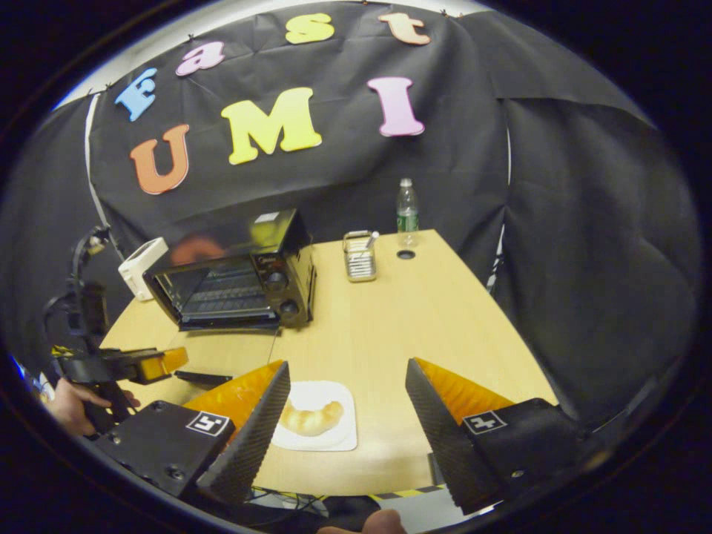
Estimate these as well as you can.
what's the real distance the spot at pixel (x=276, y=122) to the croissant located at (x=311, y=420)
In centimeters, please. It's about 97.3 centimeters.
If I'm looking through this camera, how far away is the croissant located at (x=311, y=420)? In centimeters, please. Estimated at 26.1 centimeters.
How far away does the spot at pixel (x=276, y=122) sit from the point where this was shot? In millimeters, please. The camera is 681 millimeters from the spot at pixel (x=276, y=122).
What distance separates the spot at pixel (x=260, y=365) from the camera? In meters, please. 0.377 meters or so.
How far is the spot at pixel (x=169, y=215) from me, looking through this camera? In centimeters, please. 73.8 centimeters, roughly.
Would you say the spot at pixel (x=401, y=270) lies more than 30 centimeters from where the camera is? Yep.
